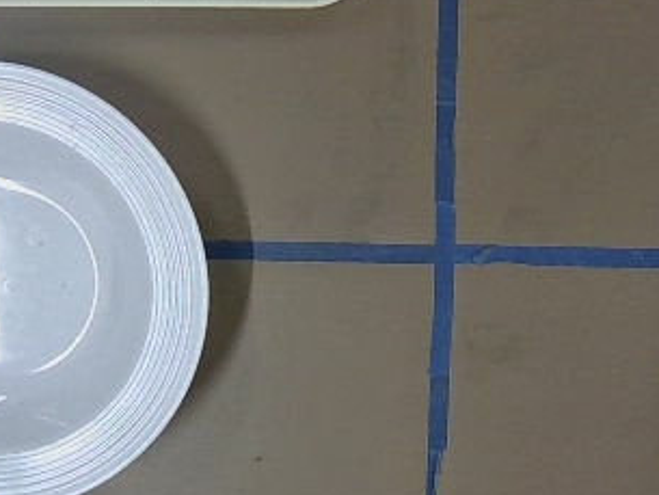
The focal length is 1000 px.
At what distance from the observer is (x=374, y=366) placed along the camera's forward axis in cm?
52.2

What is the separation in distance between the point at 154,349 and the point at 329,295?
0.301ft

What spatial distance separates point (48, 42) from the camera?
1.680 feet

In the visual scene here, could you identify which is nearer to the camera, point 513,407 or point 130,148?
point 130,148

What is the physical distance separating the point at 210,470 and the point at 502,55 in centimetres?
26.2

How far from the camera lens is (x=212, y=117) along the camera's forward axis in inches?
20.15

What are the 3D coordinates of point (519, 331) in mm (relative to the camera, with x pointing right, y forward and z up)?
(98, 515, -43)

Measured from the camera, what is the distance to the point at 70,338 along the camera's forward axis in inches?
20.68

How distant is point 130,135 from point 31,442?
0.541 feet

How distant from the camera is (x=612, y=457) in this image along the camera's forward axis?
0.52 metres

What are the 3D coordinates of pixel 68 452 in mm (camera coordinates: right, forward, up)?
(-131, 511, -103)

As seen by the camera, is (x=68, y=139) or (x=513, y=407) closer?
(x=68, y=139)

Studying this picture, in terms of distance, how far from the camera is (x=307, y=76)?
0.51 m

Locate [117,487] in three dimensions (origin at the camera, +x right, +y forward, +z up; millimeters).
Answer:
(-111, 538, -126)

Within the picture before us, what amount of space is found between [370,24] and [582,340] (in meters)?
0.19

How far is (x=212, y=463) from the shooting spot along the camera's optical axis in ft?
1.75

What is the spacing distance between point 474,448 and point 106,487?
0.19m

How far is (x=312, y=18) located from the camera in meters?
0.50

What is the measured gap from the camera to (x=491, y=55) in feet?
1.64

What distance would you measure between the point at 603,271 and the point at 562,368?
0.178 feet

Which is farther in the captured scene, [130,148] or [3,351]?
[3,351]
